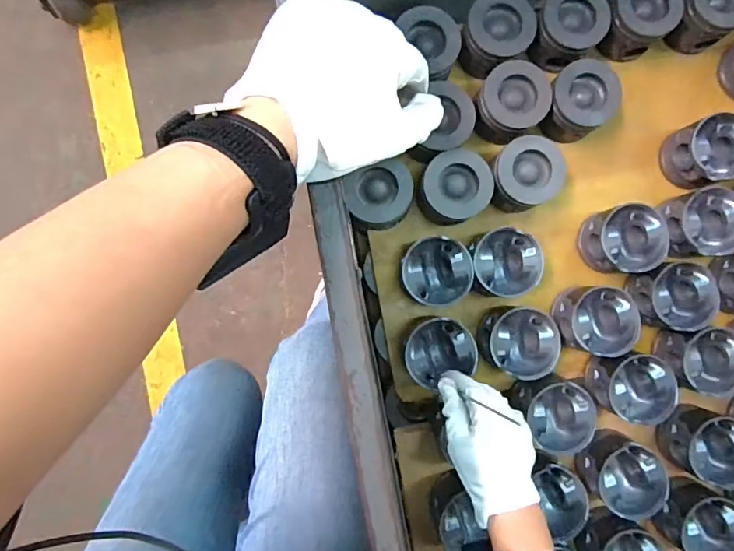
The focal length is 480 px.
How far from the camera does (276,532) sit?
1.378 feet

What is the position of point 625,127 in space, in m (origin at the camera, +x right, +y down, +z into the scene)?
(0.375, -0.215, 0.677)

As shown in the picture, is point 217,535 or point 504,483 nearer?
point 504,483

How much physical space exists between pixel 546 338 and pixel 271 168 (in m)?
0.475

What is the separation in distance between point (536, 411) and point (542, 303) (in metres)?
0.164

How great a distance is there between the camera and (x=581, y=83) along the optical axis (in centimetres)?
61.0

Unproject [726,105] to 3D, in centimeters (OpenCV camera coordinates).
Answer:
(52.8, -25.0, 67.8)

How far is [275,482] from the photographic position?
43.5cm

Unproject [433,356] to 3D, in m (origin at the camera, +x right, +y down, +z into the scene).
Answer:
(0.088, 0.106, 0.636)

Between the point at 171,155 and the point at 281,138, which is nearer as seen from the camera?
the point at 171,155

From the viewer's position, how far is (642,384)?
2.051ft

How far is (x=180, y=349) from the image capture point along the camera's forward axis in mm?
950

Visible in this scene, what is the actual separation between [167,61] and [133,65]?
0.216 ft

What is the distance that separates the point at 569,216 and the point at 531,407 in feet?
0.883

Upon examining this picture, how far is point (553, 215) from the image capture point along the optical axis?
67.4 centimetres

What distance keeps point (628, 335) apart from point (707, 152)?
261 mm

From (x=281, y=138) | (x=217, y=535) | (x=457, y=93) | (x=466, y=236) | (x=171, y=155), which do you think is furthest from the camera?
(x=466, y=236)

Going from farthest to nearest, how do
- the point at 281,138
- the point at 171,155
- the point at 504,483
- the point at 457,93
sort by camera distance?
1. the point at 457,93
2. the point at 504,483
3. the point at 281,138
4. the point at 171,155

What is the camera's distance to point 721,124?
0.629 m

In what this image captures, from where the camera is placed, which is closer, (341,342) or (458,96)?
(341,342)

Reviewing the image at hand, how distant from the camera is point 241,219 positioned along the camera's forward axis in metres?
0.228

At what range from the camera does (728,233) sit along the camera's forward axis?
2.016ft

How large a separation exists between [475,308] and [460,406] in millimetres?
210
